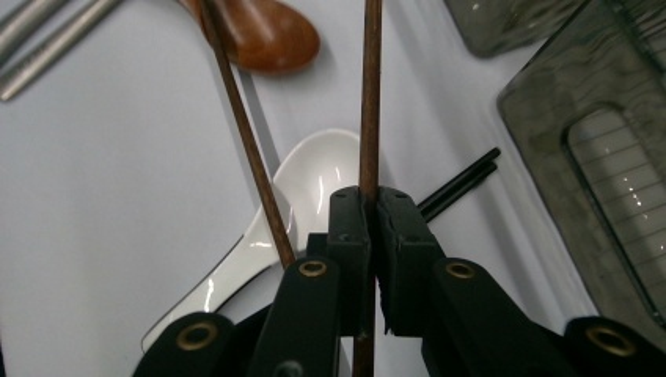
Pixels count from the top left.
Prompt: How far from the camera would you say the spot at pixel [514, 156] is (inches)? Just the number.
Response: 6.6

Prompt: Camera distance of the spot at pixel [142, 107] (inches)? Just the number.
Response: 6.9

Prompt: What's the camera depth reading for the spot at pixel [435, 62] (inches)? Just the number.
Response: 7.0

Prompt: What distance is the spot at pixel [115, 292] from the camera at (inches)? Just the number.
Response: 6.1

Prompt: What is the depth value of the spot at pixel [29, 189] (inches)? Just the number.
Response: 6.6

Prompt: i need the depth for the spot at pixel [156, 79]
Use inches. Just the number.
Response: 7.1

